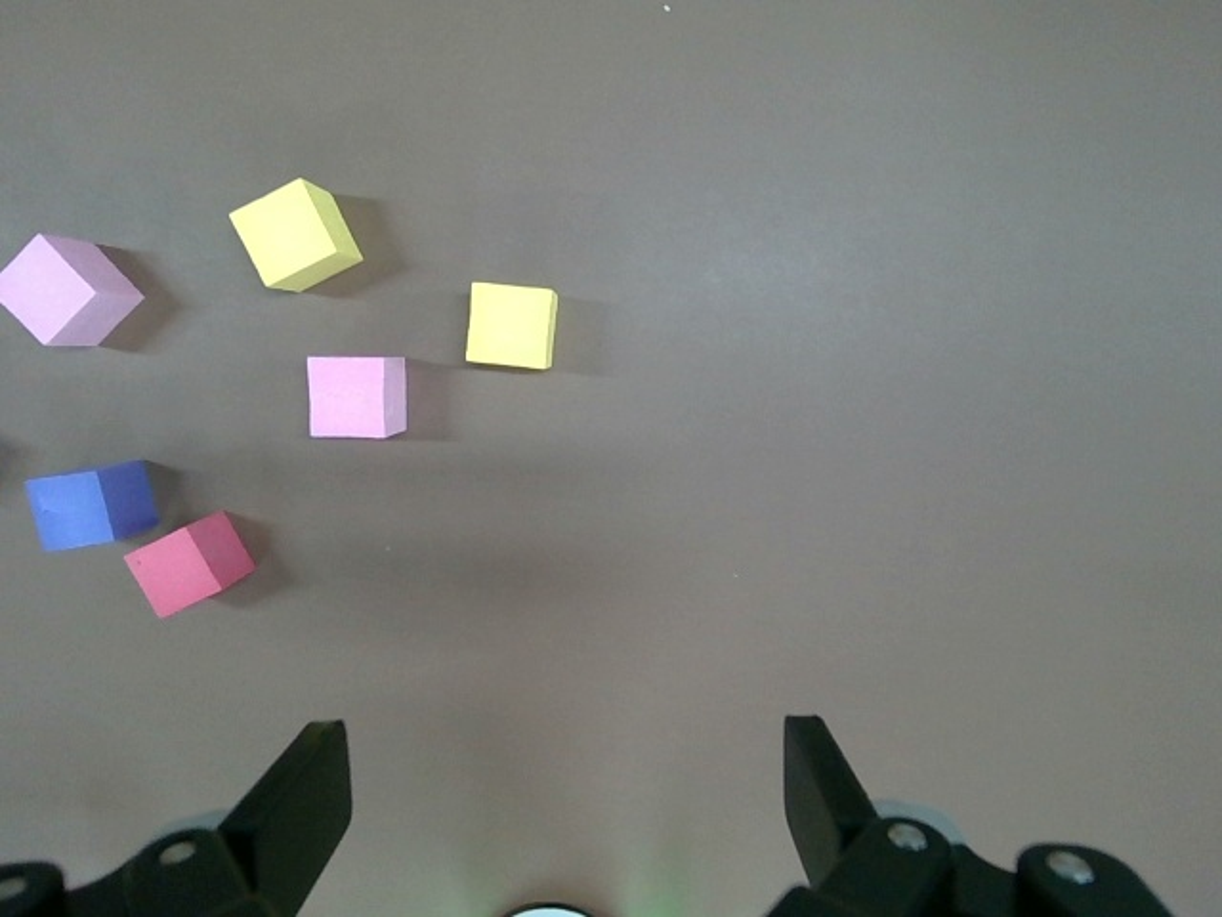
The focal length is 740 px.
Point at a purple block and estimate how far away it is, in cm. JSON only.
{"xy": [62, 287], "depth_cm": 56.1}
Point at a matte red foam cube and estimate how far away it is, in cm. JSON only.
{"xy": [201, 558], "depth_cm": 58.9}
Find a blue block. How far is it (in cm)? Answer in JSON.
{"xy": [100, 505], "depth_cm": 57.9}
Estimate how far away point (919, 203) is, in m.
0.599
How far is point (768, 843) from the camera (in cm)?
68.9
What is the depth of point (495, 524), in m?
0.646
